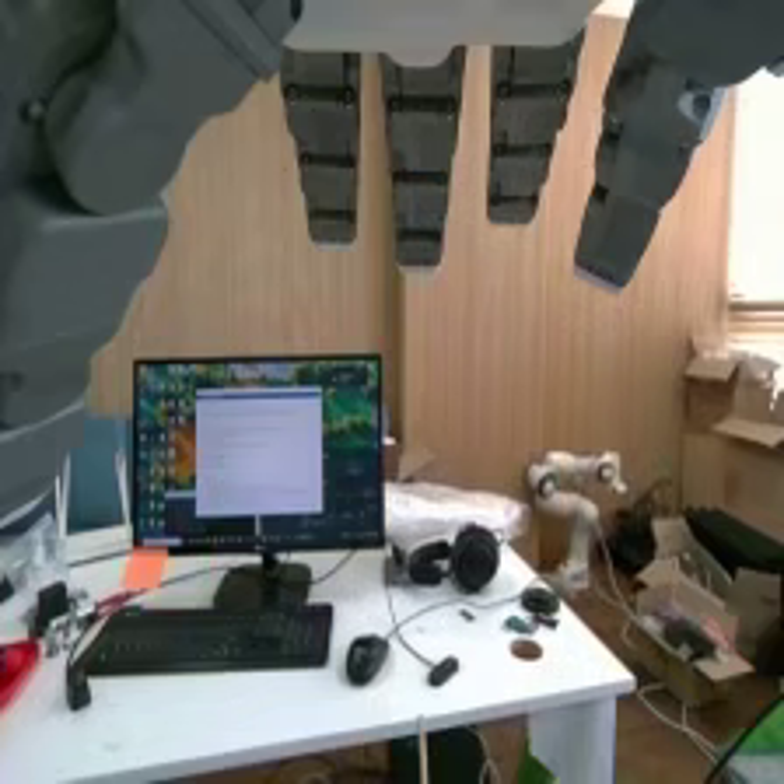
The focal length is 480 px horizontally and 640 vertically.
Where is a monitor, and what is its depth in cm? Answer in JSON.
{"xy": [260, 460], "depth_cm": 103.4}
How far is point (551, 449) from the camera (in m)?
2.903
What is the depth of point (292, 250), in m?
2.667
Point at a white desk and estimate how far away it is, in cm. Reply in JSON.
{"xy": [491, 701], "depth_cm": 76.5}
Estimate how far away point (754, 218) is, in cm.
310.4
